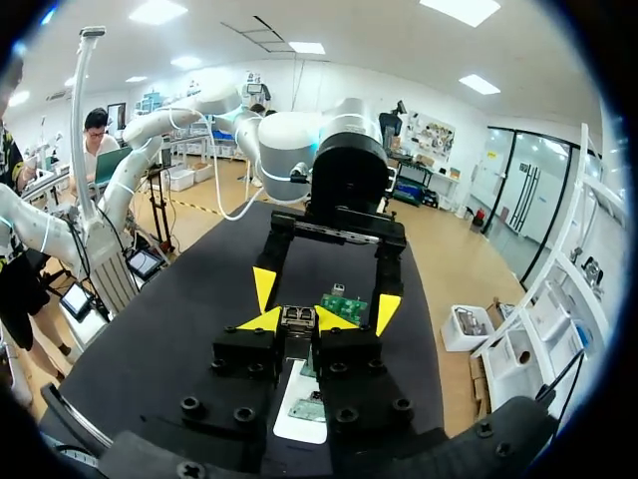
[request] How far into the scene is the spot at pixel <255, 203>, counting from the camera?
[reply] approx. 0.847 m
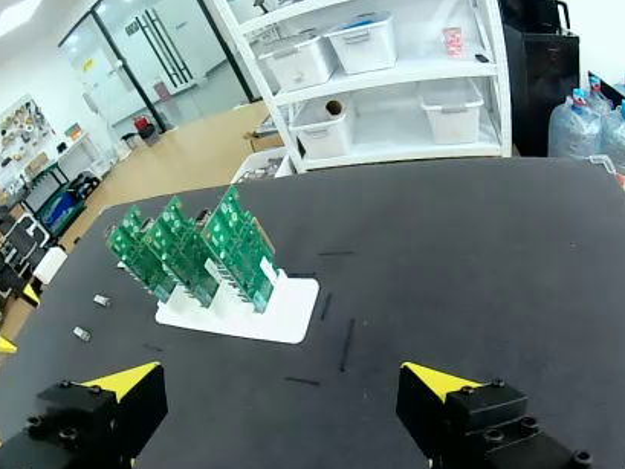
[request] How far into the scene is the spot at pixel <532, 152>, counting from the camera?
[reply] approx. 1.362 m
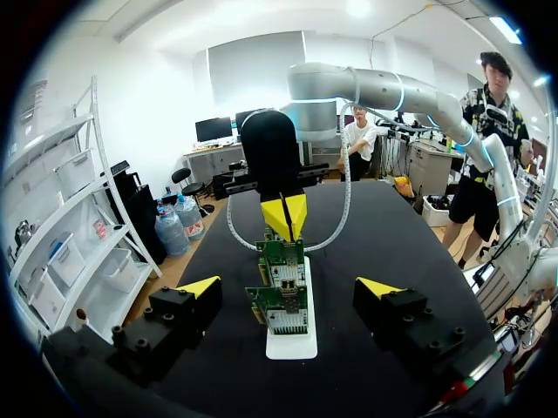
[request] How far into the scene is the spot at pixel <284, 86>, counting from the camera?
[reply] approx. 2.428 m
